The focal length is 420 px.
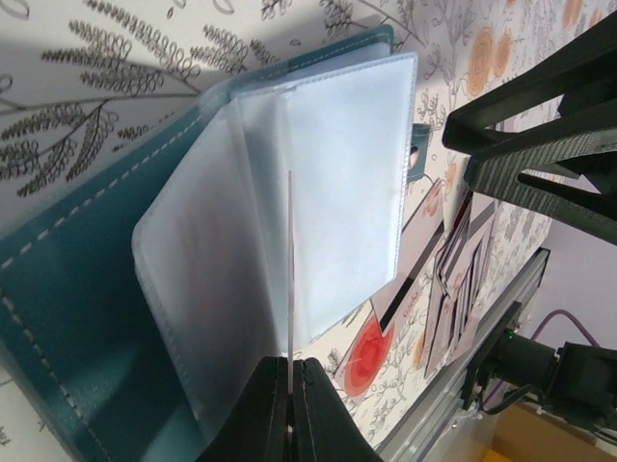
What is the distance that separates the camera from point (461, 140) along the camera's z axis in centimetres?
16.3

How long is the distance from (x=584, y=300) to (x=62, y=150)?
2.902ft

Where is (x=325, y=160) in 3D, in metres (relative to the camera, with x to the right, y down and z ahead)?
(0.005, -0.021, 0.126)

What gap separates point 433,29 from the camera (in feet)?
0.631

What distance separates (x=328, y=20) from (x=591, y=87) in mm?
103

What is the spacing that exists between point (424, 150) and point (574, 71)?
0.183ft

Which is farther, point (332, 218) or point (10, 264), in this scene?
point (332, 218)

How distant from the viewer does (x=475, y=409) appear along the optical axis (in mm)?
566

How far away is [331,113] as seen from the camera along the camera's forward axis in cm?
12.0

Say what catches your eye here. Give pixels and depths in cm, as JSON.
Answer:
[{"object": "pale credit card", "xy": [289, 270], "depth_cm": 13.3}]

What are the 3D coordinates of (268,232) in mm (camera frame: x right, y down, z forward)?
(-12, 0, 126)

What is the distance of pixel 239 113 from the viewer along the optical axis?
0.106m

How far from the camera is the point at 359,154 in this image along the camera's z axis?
0.135 meters

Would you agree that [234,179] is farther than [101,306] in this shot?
Yes

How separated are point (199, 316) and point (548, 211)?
5.54 inches

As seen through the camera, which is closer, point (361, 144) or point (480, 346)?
point (361, 144)

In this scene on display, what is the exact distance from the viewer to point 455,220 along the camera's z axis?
29.8cm

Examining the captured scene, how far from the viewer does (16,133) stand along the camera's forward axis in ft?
0.241
